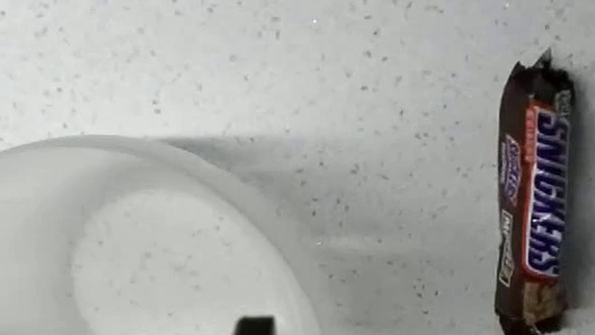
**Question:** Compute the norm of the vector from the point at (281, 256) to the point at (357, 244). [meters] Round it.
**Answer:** 0.10

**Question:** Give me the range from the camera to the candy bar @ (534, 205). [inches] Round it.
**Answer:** 14

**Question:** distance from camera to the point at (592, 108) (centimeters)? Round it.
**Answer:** 37

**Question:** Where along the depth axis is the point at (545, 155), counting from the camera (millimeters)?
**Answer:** 351

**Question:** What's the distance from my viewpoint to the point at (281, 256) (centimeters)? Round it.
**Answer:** 32

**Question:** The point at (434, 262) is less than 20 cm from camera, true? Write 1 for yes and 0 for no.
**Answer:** 0

